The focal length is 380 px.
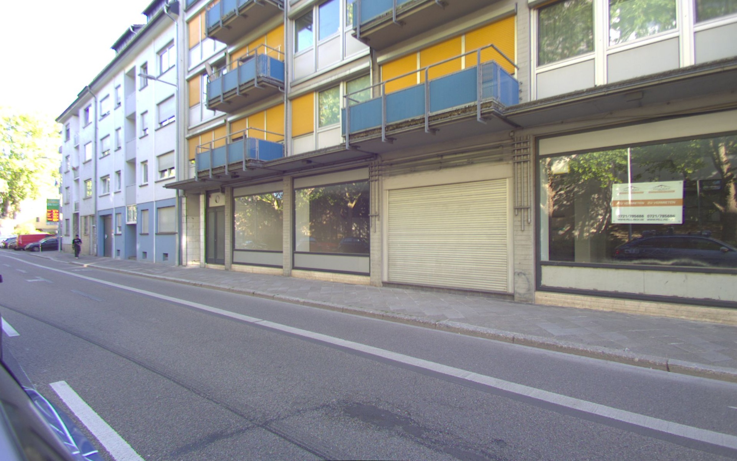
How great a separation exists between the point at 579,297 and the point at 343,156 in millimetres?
6708

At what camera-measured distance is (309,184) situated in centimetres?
1256

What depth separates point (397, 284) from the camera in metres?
10.1

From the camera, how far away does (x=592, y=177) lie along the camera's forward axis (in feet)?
38.3

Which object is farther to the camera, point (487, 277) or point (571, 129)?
point (487, 277)

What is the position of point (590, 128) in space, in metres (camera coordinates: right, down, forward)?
(4.28, -1.85, 7.19)

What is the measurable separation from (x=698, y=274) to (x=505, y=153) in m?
3.89

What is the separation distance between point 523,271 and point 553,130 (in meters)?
2.80

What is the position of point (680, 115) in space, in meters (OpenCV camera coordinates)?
(5.25, -1.82, 6.34)

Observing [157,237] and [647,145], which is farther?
[157,237]

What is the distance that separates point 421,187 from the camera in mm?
9698

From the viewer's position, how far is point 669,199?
646 cm

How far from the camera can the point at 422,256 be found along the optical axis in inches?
381

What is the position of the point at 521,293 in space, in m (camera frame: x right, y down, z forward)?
(3.29, 1.29, 7.94)

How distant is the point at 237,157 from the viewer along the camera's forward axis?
12.7 metres

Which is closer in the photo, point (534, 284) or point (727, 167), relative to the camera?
point (534, 284)

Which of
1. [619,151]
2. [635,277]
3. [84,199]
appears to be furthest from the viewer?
[84,199]

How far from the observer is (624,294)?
6.79m

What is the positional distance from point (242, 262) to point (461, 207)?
9558 mm

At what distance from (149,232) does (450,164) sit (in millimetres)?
19016

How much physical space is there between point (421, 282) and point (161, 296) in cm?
698

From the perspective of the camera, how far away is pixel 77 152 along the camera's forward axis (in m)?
34.3

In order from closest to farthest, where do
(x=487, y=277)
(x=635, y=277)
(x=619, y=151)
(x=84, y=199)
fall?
(x=635, y=277) → (x=619, y=151) → (x=487, y=277) → (x=84, y=199)
